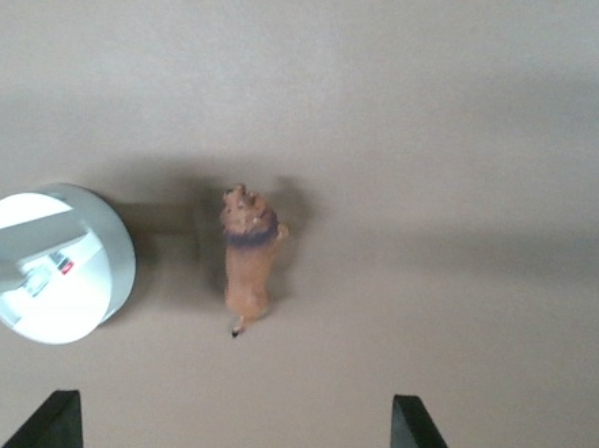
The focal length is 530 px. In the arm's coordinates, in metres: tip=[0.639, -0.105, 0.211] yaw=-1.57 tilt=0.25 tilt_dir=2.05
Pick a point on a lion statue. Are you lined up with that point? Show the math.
Lion statue: at (247, 255)
Spot straight below the gripper: (324, 254)
Offset right in the image ≈ -0.037 m
Offset up in the image ≈ 0.014 m
Image right, in the arm's axes = (cos(yaw), sin(yaw)) = (cos(-1.57), sin(-1.57)) = (0.001, -1.000)
Image up, in the arm's axes = (-sin(yaw), cos(yaw)) = (1.000, 0.001)
Move = offset right × image right + offset up × image up = -0.037 × (0.001, -1.000) + 0.014 × (1.000, 0.001) = (0.014, 0.037) m
New position = tip + move = (0.639, -0.105) + (0.014, 0.037) = (0.653, -0.068) m
Distance to move = √(0.014² + 0.037²) = 0.040 m
Lined up (within 0.02 m)? 0.040 ≥ 0.02, so no
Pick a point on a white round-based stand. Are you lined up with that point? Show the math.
White round-based stand: at (56, 265)
Spot straight below the gripper: (324, 254)
Offset right in the image ≈ -0.201 m
Offset up in the image ≈ -0.012 m
Image right, in the arm's axes = (cos(yaw), sin(yaw)) = (cos(-1.57), sin(-1.57)) = (0.001, -1.000)
Image up, in the arm's axes = (-sin(yaw), cos(yaw)) = (1.000, 0.001)
Move = offset right × image right + offset up × image up = -0.201 × (0.001, -1.000) + (-0.012) × (1.000, 0.001) = (-0.012, 0.201) m
New position = tip + move = (0.639, -0.105) + (-0.012, 0.201) = (0.627, 0.096) m
Distance to move = √((-0.012)² + 0.201²) = 0.201 m
Lined up (within 0.02 m)? 0.201 ≥ 0.02, so no
